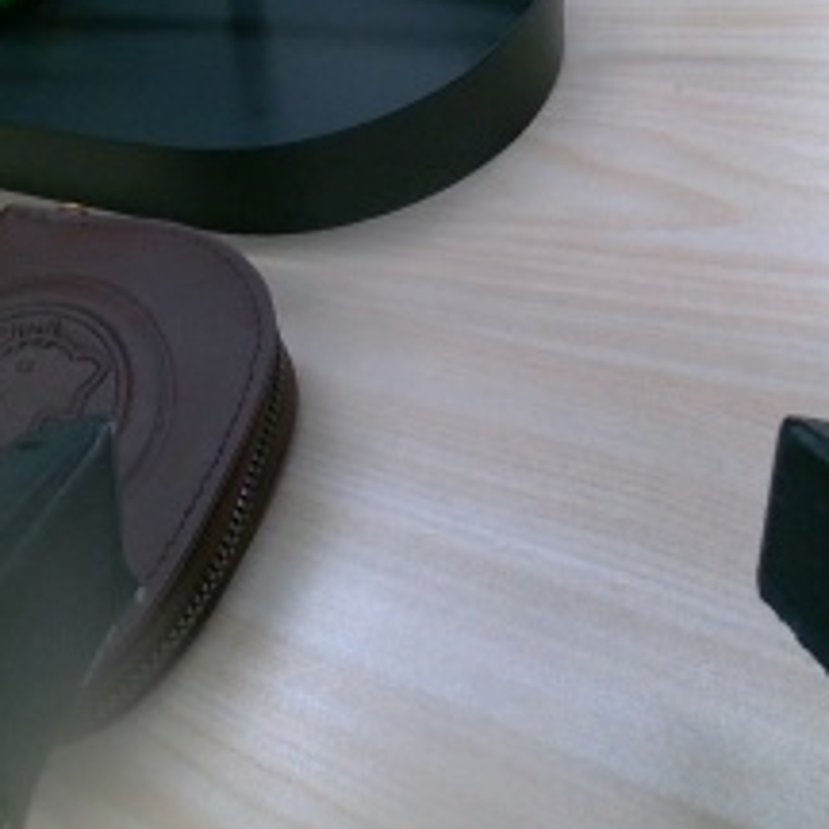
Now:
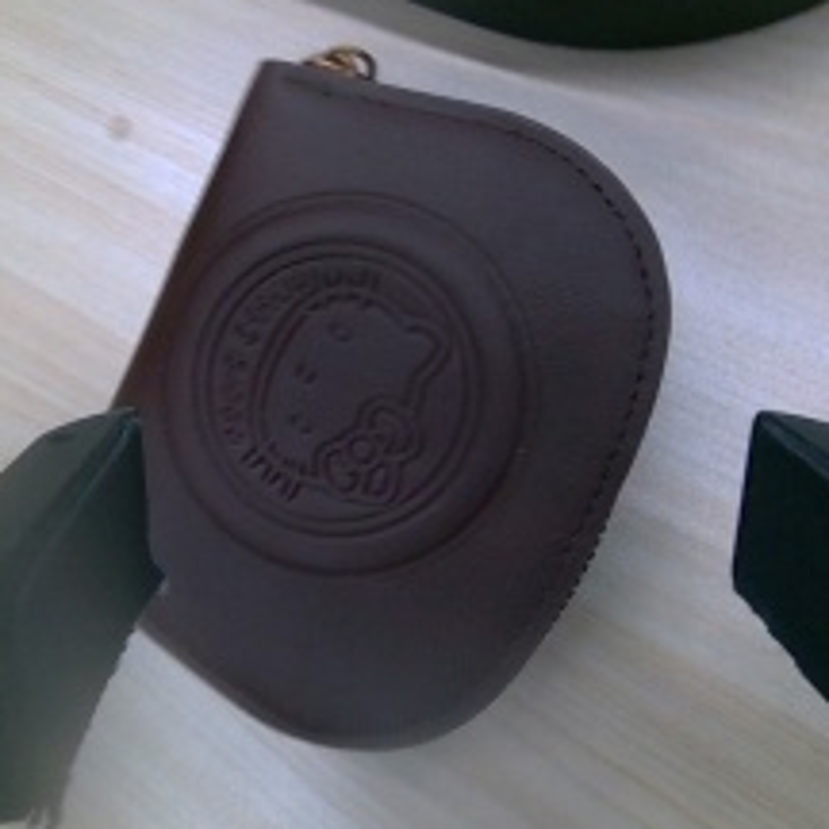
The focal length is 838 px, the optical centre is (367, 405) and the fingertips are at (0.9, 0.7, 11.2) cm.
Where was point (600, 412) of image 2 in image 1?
[220, 405]
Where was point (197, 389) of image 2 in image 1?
out of view
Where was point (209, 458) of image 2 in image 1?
out of view
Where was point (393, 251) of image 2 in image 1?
[74, 308]
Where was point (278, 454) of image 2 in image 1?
out of view
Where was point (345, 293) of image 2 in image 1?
[33, 339]
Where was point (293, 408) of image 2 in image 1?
out of view
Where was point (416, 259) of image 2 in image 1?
[91, 311]
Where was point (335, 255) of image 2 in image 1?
[29, 313]
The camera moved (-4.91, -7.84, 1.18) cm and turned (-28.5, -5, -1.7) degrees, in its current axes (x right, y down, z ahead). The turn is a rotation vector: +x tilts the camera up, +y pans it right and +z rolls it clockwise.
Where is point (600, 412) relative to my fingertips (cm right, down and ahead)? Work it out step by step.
Match in image 1: (220, 405)
Lens distortion: small
Without the rotation = (220, 405) rotated by (28.5, 5, 1.7) degrees = (288, -51)
Parallax in y = -51 - 412 = -463 px
Pixels from centre = -51 - 405 = -456 px
Depth = (focal length * move down - pixels from centre * move ahead) / parallax = (838 * (-7.84) - (-456) * 1.18) / (-463) = (-6569.92 - (-538.08)) / (-463) = -6031.84 / (-463) = 13.0 cm
Right of the camera = (x - centre x) * depth / focal length = (600 - 367) * 13.0 / 838 = 3.6 cm
Down from the camera = (y - centre y) * depth / focal length = (412 - 405) * 13.0 / 838 = 0.1 cm
Offset = (right, down, depth) - fingertips = (3.6, 0.1, 13.0) - (0.9, 0.7, 11.2) = (2.7, -0.6, 1.8) cm
Is that point where the fingertips would close? no
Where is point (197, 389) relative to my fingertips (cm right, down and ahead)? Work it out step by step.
Match in image 1: out of view, so can't triangulate
Depth: about 14.3 cm
Right of the camera = (x - centre x) * depth / focal length = (197 - 367) * 14.3 / 838 = -2.9 cm
Down from the camera = (y - centre y) * depth / focal length = (389 - 405) * 14.3 / 838 = -0.3 cm
Offset = (right, down, depth) - fingertips = (-2.9, -0.3, 14.3) - (0.9, 0.7, 11.2) = (-3.8, -1.0, 3.1) cm
Is that point where the fingertips would close? no
